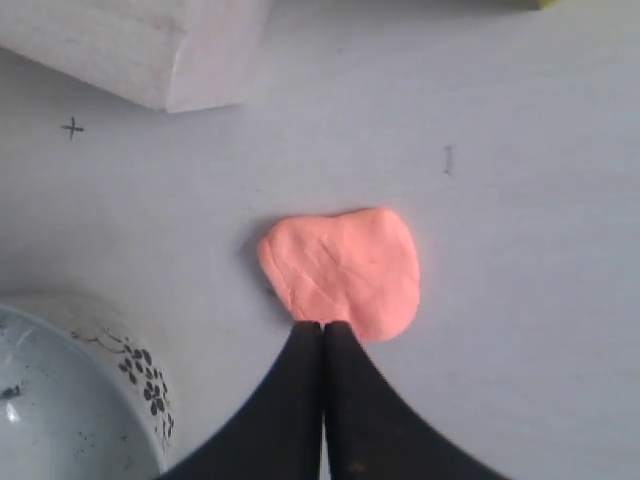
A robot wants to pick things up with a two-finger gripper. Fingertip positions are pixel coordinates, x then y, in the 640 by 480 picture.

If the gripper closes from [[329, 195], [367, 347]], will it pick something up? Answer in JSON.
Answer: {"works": true}

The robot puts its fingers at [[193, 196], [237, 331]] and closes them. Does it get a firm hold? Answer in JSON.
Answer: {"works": false, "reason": "misses"}

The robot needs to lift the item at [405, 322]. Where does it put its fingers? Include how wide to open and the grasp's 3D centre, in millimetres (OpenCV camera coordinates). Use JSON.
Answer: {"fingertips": [[276, 311], [429, 223]], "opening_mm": 75, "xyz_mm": [12, 20, 198]}

